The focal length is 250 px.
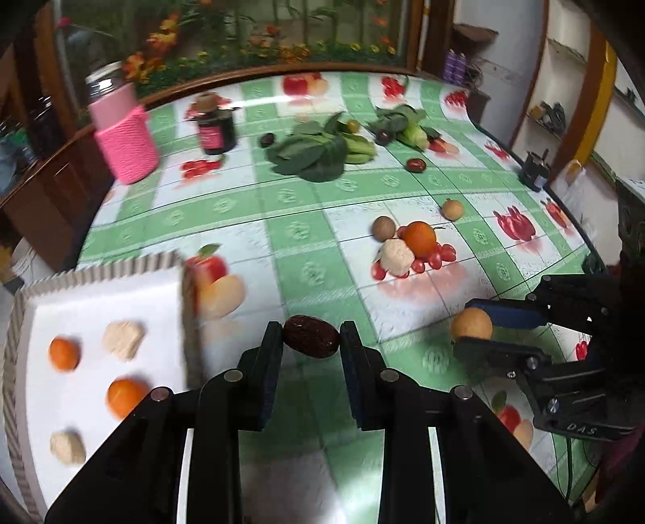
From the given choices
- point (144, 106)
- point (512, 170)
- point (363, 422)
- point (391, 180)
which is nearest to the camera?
point (363, 422)

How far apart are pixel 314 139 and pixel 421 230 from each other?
0.571ft

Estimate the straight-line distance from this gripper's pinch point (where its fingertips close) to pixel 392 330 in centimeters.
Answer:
7.5

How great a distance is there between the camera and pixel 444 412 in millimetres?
61

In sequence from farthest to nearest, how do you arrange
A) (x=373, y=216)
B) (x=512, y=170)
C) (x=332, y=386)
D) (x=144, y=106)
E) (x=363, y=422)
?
1. (x=144, y=106)
2. (x=512, y=170)
3. (x=373, y=216)
4. (x=332, y=386)
5. (x=363, y=422)

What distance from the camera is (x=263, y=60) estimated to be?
0.835m

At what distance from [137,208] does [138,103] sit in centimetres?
15.7

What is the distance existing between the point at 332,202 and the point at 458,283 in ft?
0.487

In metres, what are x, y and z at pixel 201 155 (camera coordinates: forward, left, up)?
(0.320, 0.163, 0.163)

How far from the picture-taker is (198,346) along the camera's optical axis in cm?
16.2

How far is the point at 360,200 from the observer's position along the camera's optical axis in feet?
0.838

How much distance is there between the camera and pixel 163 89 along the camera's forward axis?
74.5 centimetres

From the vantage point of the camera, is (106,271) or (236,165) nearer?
(106,271)

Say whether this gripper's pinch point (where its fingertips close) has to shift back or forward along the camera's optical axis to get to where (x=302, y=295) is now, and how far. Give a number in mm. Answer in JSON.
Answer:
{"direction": "forward", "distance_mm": 59}

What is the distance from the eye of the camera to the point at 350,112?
16.21 inches

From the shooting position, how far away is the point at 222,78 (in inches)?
30.64

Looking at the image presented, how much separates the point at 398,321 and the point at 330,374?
0.065 m

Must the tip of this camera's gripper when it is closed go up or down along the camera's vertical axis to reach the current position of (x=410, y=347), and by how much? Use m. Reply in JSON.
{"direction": "down", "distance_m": 0.026}

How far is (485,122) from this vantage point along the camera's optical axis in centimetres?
118.6

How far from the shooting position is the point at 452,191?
0.276 meters

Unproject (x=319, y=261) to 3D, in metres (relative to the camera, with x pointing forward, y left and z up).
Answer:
(0.208, -0.007, 0.002)

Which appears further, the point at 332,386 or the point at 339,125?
the point at 339,125

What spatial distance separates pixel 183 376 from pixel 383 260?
167 mm

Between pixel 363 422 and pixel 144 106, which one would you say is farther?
pixel 144 106

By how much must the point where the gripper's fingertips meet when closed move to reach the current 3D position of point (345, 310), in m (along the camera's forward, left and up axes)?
(0.051, -0.026, 0.000)

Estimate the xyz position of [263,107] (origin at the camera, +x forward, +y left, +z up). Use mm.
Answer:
(393, 88, 293)

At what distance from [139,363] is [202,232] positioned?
0.136 metres
